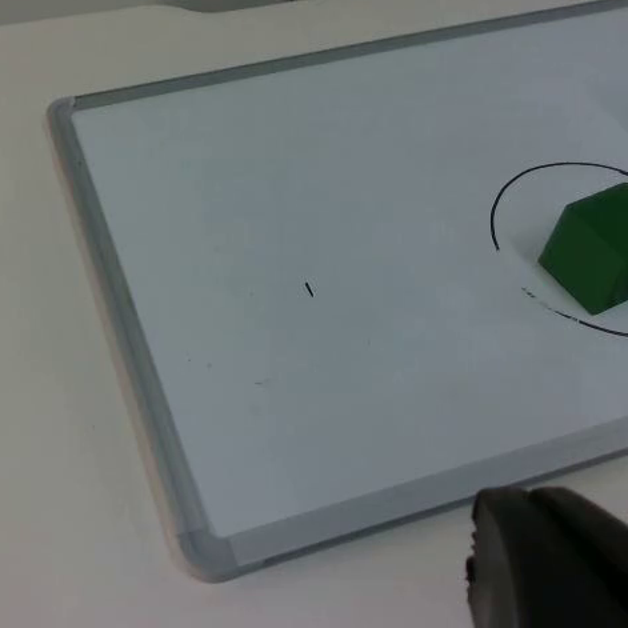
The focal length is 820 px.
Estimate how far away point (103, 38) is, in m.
0.694
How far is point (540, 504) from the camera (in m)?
0.110
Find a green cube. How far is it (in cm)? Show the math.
Location: (591, 248)
Opposite edges: (583, 199), (583, 307)
Apparent span = 307 - 199 = 108 px
True span ~ 6.5 cm
Distance from the camera = focal length * true span / apparent span = 820 * 6.5 / 108 = 49.4 cm
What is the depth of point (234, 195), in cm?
56.2
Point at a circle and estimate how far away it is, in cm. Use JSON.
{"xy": [502, 208], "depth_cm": 55.2}
